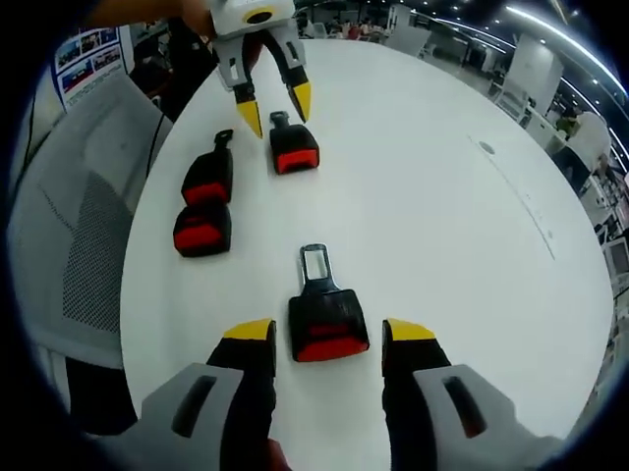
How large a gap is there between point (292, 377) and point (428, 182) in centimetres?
26.8

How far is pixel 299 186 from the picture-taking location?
0.223 m

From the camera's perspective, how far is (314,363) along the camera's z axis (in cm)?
13.1

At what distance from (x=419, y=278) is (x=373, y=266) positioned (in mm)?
45

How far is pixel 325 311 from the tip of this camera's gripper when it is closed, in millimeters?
12

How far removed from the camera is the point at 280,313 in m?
0.150

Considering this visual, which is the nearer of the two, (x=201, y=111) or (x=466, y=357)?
(x=466, y=357)

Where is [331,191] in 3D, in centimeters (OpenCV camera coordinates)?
(1.3, -4.6, 22.1)

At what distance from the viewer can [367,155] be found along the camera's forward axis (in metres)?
0.263

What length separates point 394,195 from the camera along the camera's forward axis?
0.224 metres

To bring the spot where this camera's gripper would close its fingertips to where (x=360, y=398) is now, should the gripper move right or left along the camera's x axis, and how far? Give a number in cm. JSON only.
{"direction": "right", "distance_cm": 2.6}

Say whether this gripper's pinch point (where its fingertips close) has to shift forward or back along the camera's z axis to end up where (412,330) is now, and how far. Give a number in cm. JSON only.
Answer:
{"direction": "back", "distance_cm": 3.5}

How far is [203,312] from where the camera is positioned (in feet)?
0.472

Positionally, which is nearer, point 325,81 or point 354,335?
point 354,335

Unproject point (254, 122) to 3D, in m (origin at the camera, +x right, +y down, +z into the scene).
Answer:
(-0.074, -0.127, 0.202)

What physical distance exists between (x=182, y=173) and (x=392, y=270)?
285 mm

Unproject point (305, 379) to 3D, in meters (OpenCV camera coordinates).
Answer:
(-0.011, 0.105, 0.124)

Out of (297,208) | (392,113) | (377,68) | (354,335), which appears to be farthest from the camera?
(377,68)

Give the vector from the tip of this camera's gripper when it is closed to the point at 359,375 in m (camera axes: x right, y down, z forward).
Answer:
(0.025, 0.043, 0.002)

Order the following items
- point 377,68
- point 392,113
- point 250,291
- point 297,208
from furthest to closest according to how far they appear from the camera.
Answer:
point 377,68 > point 392,113 > point 297,208 > point 250,291

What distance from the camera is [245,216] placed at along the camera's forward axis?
19.8 centimetres

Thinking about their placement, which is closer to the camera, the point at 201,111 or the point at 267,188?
the point at 267,188

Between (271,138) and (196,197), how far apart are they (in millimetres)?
110

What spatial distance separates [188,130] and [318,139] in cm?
25.2

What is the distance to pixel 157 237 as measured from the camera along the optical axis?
6.99 inches

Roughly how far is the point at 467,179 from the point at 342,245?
245 mm

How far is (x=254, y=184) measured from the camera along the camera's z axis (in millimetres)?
221
